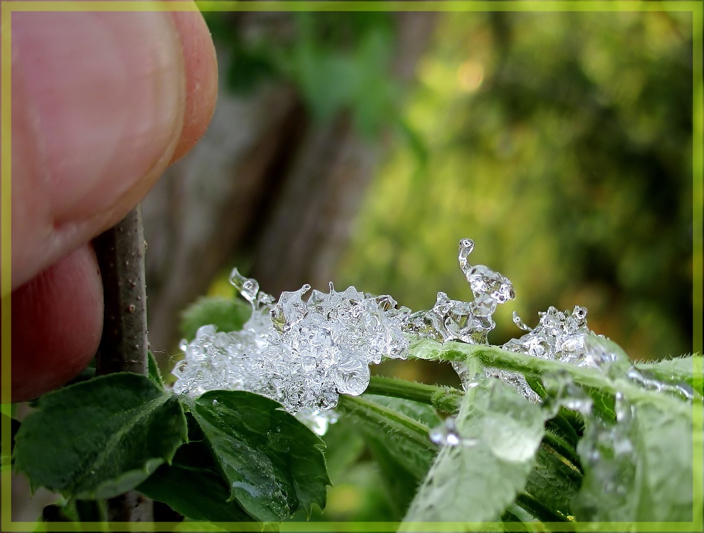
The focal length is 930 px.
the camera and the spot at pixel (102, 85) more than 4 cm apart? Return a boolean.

True

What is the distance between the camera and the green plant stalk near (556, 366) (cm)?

Roughly 6 cm

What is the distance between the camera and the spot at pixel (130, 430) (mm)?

Roughly 63 mm

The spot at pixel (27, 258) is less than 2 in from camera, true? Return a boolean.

False

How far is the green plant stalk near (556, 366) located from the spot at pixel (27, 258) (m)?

Roughly 0.04 m

